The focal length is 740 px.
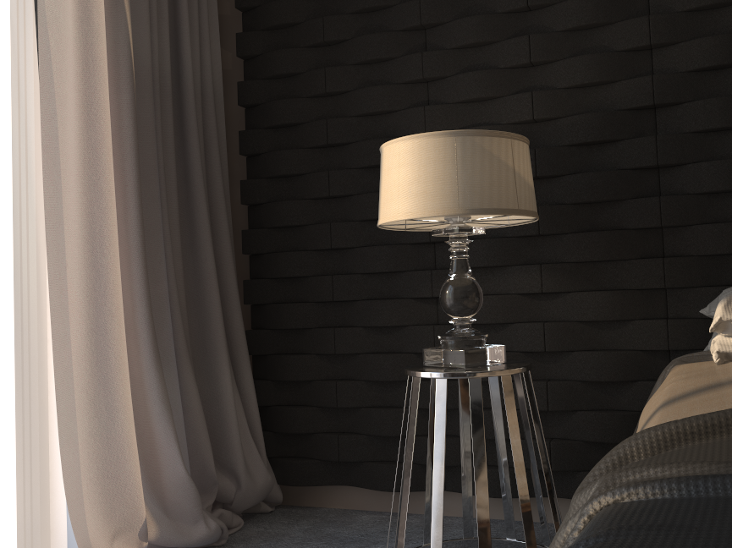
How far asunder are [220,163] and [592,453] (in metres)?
1.76

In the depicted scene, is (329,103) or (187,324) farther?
(329,103)

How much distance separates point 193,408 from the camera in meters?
2.59

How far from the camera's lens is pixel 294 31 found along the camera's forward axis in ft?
9.68

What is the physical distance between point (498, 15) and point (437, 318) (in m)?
1.10

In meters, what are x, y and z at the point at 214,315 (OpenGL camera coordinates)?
(-0.54, -0.15, -2.72)

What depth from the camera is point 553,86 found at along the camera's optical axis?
8.22 feet

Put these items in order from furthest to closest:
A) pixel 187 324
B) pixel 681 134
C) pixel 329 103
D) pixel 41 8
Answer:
pixel 329 103 > pixel 187 324 > pixel 681 134 > pixel 41 8

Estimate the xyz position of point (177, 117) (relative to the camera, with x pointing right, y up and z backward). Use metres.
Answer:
(-0.70, 0.58, -2.82)

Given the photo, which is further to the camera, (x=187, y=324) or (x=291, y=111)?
(x=291, y=111)

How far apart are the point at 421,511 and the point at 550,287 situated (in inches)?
38.2

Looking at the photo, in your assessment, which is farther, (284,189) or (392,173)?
(284,189)

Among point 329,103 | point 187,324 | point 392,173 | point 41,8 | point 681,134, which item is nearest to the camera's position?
point 392,173

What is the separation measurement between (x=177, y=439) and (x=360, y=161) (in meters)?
1.16

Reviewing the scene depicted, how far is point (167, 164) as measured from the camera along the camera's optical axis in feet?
8.82

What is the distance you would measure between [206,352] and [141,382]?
378 millimetres

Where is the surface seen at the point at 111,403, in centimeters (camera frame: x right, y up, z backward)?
(-75, -38, -229)

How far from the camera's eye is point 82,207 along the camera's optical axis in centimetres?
229

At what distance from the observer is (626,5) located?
240 centimetres

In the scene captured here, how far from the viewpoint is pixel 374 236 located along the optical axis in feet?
9.18

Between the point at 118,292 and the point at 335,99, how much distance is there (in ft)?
3.66

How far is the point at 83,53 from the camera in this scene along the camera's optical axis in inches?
91.0

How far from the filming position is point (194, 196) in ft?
9.06
